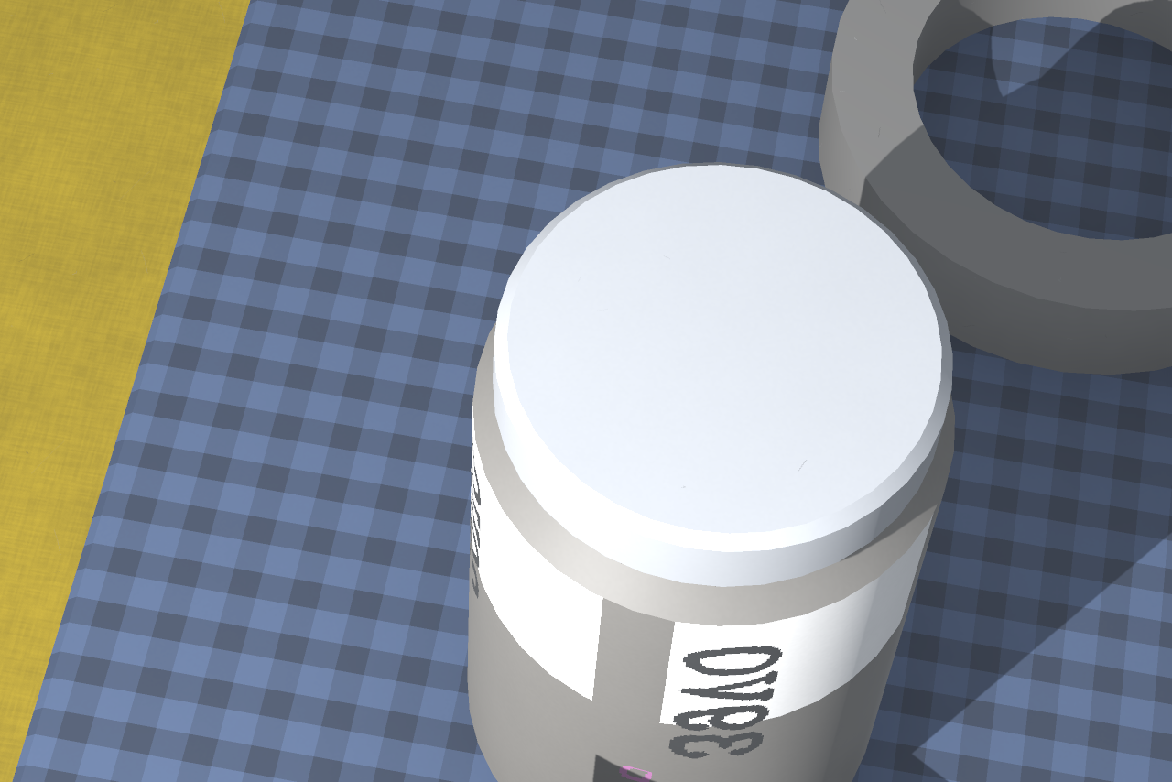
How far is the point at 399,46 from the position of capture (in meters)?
0.627

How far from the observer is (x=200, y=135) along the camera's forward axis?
1744 mm

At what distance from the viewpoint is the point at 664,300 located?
445mm

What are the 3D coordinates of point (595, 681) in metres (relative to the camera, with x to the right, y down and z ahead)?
(0.002, 0.047, 0.465)

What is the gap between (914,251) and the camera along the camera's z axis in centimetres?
58.2

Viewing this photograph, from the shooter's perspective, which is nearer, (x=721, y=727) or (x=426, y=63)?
(x=721, y=727)

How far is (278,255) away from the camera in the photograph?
0.598 meters

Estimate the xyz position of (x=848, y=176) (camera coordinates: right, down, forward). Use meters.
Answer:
(0.054, -0.044, 0.594)

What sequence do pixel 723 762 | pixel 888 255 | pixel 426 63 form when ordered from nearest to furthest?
pixel 888 255 → pixel 723 762 → pixel 426 63

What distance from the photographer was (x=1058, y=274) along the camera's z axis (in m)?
0.574

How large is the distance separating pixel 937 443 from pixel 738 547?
0.128 ft

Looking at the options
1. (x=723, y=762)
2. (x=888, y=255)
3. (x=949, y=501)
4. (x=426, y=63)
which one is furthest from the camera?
(x=426, y=63)

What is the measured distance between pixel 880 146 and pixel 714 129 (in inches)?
1.76

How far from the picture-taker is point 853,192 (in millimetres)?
593

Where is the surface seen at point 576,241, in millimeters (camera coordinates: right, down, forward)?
(-1, -23, 450)

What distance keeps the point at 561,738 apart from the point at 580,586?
0.057 metres

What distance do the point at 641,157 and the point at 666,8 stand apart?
0.041 metres

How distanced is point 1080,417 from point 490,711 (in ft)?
0.481

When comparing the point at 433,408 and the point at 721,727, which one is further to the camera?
the point at 433,408

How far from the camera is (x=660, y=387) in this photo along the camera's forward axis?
43.7 cm

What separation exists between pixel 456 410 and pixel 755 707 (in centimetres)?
13.5

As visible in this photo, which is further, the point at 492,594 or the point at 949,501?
the point at 949,501

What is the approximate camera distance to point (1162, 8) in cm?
62.7
